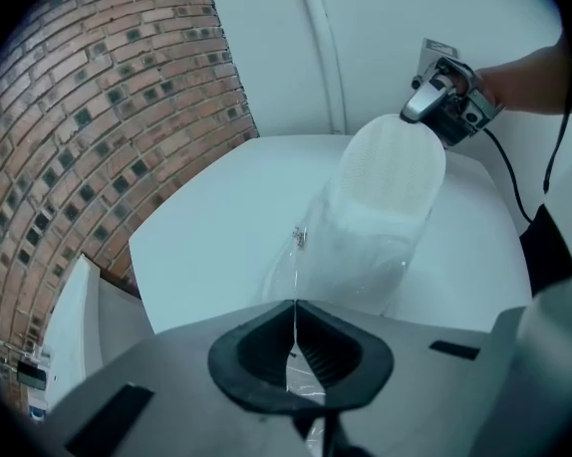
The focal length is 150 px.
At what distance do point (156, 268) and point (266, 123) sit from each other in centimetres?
67.3

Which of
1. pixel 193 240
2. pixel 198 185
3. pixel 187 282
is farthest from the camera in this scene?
pixel 198 185

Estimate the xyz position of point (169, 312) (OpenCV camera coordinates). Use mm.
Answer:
(-155, 110, 158)

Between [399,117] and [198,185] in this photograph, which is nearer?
[399,117]

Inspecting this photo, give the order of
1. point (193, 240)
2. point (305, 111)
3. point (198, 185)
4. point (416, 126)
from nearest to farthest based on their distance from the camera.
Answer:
point (416, 126) < point (193, 240) < point (198, 185) < point (305, 111)

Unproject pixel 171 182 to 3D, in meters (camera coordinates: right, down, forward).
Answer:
(-0.404, -0.161, 0.453)

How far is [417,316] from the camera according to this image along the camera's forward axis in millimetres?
92

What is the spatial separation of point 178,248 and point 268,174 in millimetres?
233

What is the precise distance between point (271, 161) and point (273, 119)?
351mm

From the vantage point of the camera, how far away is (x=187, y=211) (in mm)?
316

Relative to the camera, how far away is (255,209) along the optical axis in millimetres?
249

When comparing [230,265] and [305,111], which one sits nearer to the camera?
[230,265]

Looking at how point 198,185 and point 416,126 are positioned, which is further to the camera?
point 198,185

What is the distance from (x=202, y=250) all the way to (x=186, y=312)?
0.308 ft

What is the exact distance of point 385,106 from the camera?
0.309 metres

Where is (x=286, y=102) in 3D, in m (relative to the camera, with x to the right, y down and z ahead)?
(-0.003, -0.475, 0.468)

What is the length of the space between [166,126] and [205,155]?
0.178m

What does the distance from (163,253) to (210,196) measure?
0.159 metres

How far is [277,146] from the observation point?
441 millimetres

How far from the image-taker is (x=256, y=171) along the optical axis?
34.9cm

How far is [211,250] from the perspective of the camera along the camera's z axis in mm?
213

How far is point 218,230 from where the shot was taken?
240 millimetres

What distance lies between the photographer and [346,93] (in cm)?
34.2
